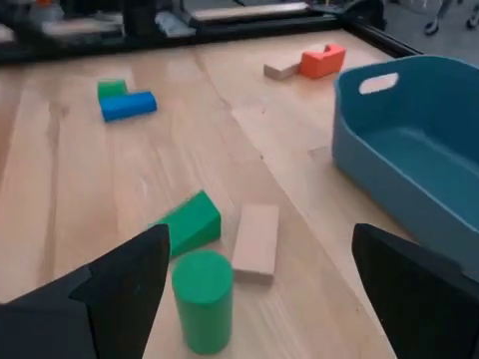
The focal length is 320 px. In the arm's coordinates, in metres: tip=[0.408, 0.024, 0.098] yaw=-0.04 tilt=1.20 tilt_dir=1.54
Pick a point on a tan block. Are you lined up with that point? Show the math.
Tan block: pixel (255, 240)
Where the gripper would land if it went straight down: (252, 354)
Offset right in the image ≈ 0.005 m
Offset up in the image ≈ 0.069 m
Image right, in the arm's axes = (cos(yaw), sin(yaw)) = (cos(-0.04), sin(-0.04)) = (0.999, -0.040)
Image up, in the arm's axes = (-sin(yaw), cos(yaw)) = (0.040, 0.999)
Move = offset right · image right + offset up · image up = 0.005 · (0.999, -0.040) + 0.069 · (0.040, 0.999) = (0.008, 0.069) m
Target = tip + move = (0.408, 0.024) + (0.008, 0.069) = (0.416, 0.093) m
Length of the move = √(0.008² + 0.069²) = 0.069 m
Lined up (within 0.02 m)? 0.069 ≥ 0.02, so no
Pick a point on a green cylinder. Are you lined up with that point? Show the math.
Green cylinder: pixel (203, 287)
Where the gripper would land if it went straight down: (252, 354)
Offset right in the image ≈ -0.024 m
Offset up in the image ≈ 0.008 m
Image right, in the arm's axes = (cos(yaw), sin(yaw)) = (cos(-0.04), sin(-0.04)) = (0.999, -0.040)
Image up, in the arm's axes = (-sin(yaw), cos(yaw)) = (0.040, 0.999)
Move = offset right · image right + offset up · image up = -0.024 · (0.999, -0.040) + 0.008 · (0.040, 0.999) = (-0.024, 0.009) m
Target = tip + move = (0.408, 0.024) + (-0.024, 0.009) = (0.384, 0.033) m
Length of the move = √((-0.024)² + 0.009²) = 0.026 m
Lined up (within 0.02 m)? 0.026 ≥ 0.02, so no
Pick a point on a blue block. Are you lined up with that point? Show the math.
Blue block: pixel (124, 102)
Where the gripper would land if it went straight down: (252, 354)
Offset right in the image ≈ -0.128 m
Offset up in the image ≈ 0.252 m
Image right, in the arm's axes = (cos(yaw), sin(yaw)) = (cos(-0.04), sin(-0.04)) = (0.999, -0.040)
Image up, in the arm's axes = (-sin(yaw), cos(yaw)) = (0.040, 0.999)
Move = offset right · image right + offset up · image up = -0.128 · (0.999, -0.040) + 0.252 · (0.040, 0.999) = (-0.118, 0.257) m
Target = tip + move = (0.408, 0.024) + (-0.118, 0.257) = (0.290, 0.281) m
Length of the move = √((-0.118)² + 0.257²) = 0.283 m
Lined up (within 0.02 m)? 0.283 ≥ 0.02, so no
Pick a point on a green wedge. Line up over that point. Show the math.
Green wedge: pixel (186, 223)
Where the gripper would land if it went straight down: (252, 354)
Offset right in the image ≈ -0.043 m
Offset up in the image ≈ 0.081 m
Image right, in the arm's axes = (cos(yaw), sin(yaw)) = (cos(-0.04), sin(-0.04)) = (0.999, -0.040)
Image up, in the arm's axes = (-sin(yaw), cos(yaw)) = (0.040, 0.999)
Move = offset right · image right + offset up · image up = -0.043 · (0.999, -0.040) + 0.081 · (0.040, 0.999) = (-0.040, 0.083) m
Target = tip + move = (0.408, 0.024) + (-0.040, 0.083) = (0.368, 0.107) m
Length of the move = √((-0.040)² + 0.083²) = 0.092 m
Lined up already (within 0.02 m)? 0.092 ≥ 0.02, so no
